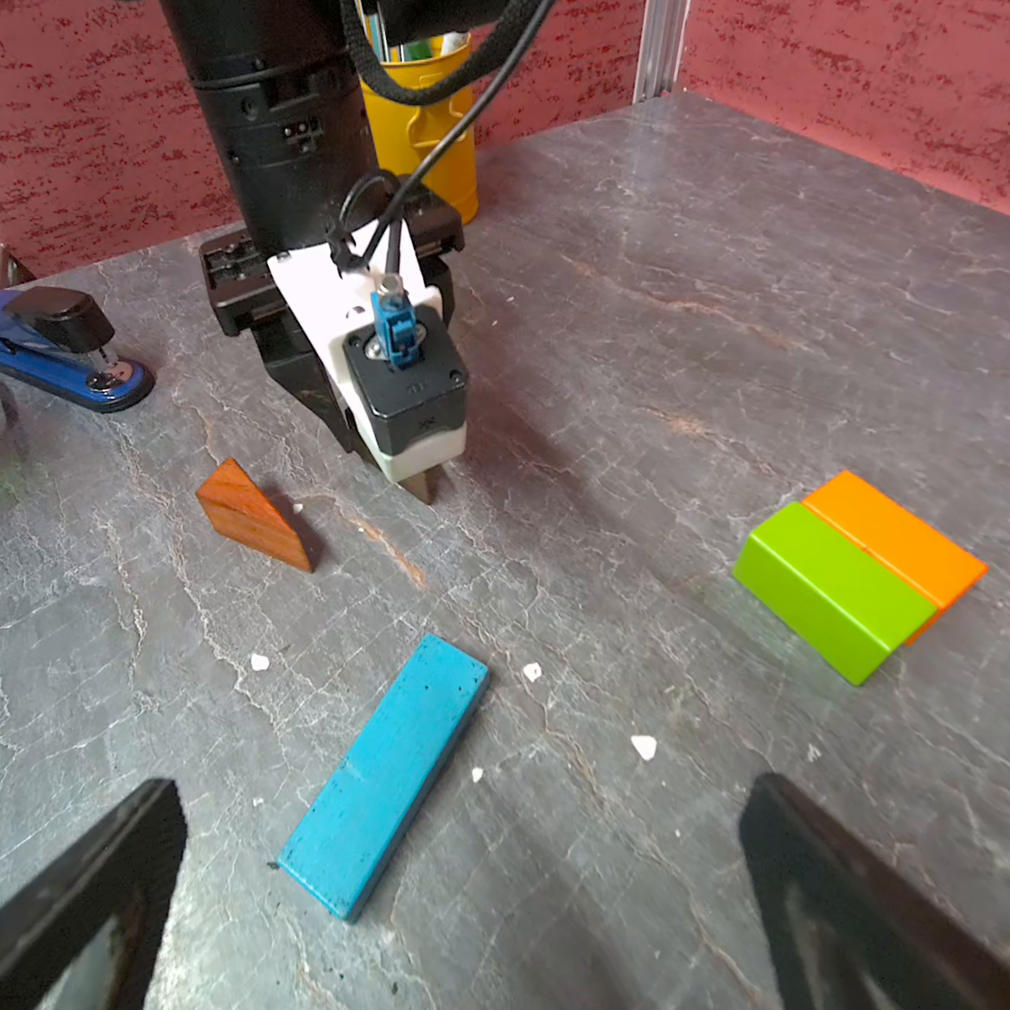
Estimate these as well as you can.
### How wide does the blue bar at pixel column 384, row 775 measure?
About 0.032 metres

